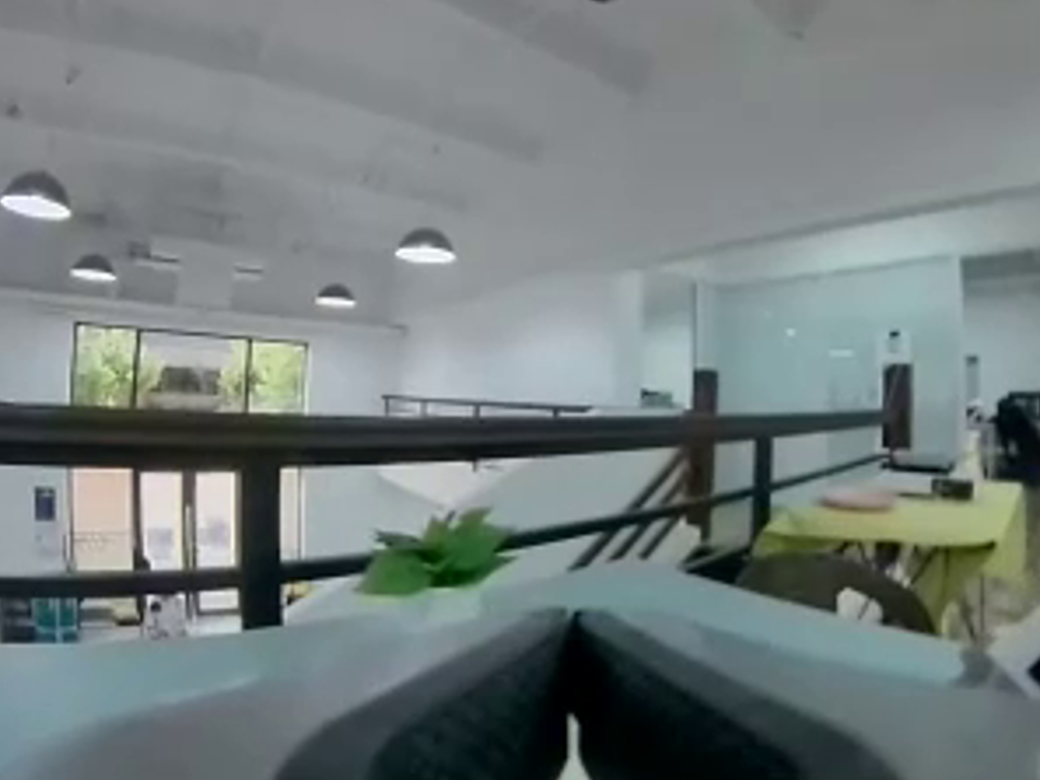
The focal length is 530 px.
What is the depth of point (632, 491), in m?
3.724
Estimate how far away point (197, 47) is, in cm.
346.7
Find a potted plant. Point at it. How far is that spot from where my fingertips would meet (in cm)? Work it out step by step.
Where the fingertips would meet: pixel (600, 594), depth ≈ 11.0 cm
Potted plant: pixel (442, 561), depth ≈ 54.7 cm
Ahead = object depth - fingertip depth = 54.7 - 11.0 = 43.7 cm
Right of the fingertips ≈ -14.0 cm
Down from the fingertips ≈ 17.6 cm
Distance = √(ahead² + right² + down²) = √(43.7² + (-14.0)² + 17.6²) = 49.1 cm
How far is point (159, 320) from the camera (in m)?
5.501
